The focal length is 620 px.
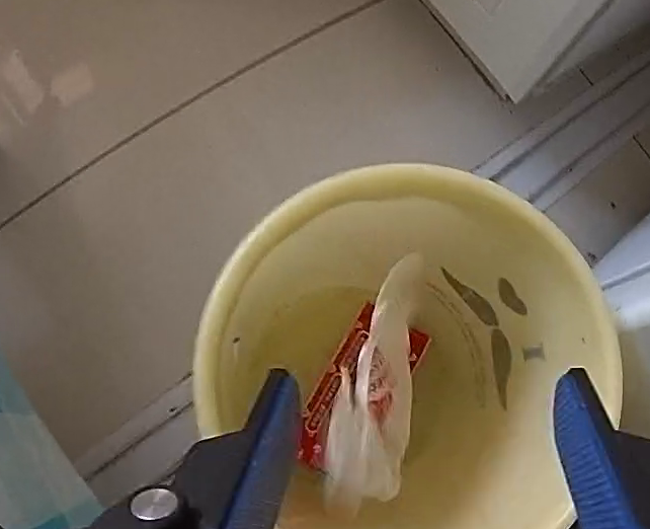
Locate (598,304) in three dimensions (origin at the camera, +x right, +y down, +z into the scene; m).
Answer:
(0.144, 0.023, 0.308)

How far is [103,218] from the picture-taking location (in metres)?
0.556

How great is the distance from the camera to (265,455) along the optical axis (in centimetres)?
9.8

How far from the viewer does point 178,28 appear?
0.605 m

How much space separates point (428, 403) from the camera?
0.516 meters

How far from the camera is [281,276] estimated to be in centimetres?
34.2

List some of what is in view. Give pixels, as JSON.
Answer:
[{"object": "red wrapper", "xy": [326, 393]}]

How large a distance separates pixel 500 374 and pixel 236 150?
0.319 metres

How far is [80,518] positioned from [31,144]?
40.0 cm

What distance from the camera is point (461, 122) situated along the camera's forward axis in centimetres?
61.5

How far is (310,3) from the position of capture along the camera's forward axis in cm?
62.7

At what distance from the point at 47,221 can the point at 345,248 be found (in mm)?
331

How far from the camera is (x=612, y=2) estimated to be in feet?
1.269

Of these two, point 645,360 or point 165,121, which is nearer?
point 645,360

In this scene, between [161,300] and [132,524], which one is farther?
[161,300]

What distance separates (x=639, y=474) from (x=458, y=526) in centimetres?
29.4

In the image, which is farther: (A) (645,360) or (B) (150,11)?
(B) (150,11)

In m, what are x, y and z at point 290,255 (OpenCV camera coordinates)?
(-0.019, -0.004, 0.331)
